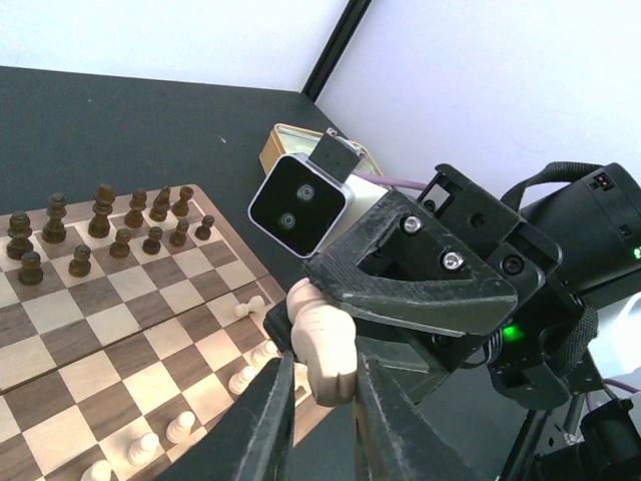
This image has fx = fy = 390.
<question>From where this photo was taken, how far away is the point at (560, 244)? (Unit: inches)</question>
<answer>8.1 in</answer>
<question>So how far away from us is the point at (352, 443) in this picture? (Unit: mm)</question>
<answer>364 mm</answer>
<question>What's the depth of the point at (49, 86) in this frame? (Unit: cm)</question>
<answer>48.2 cm</answer>
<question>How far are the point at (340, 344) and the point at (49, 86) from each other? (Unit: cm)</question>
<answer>56.3 cm</answer>
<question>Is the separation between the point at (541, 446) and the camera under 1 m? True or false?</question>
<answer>true</answer>
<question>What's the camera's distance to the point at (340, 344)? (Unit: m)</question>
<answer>0.092 m</answer>
